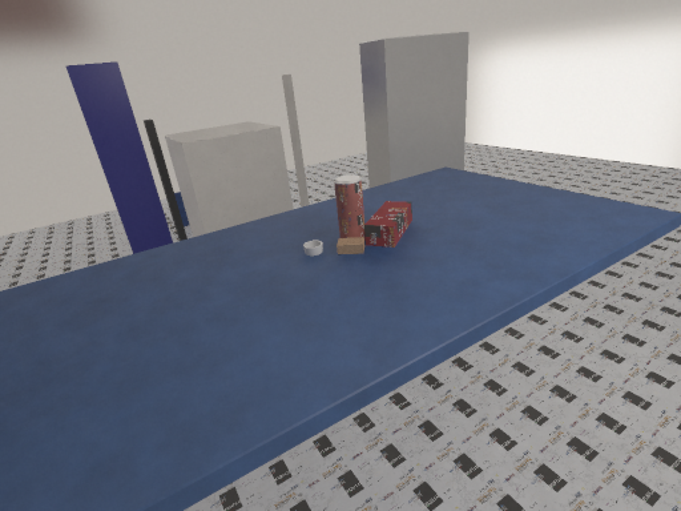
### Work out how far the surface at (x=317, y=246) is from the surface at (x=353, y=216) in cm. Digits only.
9.2

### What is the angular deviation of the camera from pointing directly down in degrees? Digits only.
65

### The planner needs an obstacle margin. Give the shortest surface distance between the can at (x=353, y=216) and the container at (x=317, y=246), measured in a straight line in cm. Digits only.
4.2

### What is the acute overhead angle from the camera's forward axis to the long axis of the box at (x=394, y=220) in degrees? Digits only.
25

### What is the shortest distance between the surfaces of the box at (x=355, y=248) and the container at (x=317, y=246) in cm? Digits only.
3.1

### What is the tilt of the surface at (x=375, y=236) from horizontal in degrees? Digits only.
90

